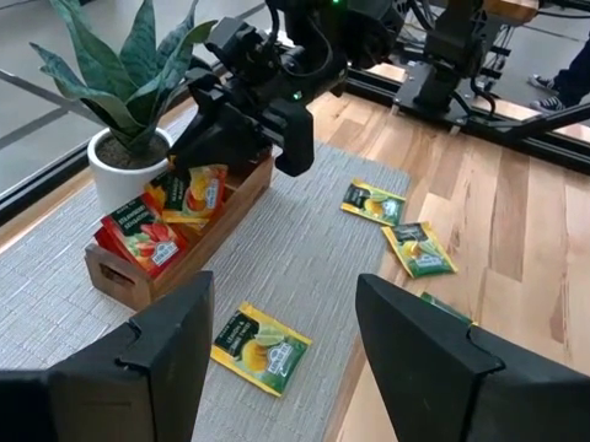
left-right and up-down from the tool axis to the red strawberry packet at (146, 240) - 11.5cm left, then 8.6cm down.
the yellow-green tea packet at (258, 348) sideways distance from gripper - 1.0cm left.
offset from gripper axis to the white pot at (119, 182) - 15.6cm left, then 4.6cm down.
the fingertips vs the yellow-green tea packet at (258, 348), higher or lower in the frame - Higher.
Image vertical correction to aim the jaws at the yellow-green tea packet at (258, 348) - Down.
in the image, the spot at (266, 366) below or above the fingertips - Below.
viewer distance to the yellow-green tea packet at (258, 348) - 36.5cm.
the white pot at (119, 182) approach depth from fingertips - 31.1cm.
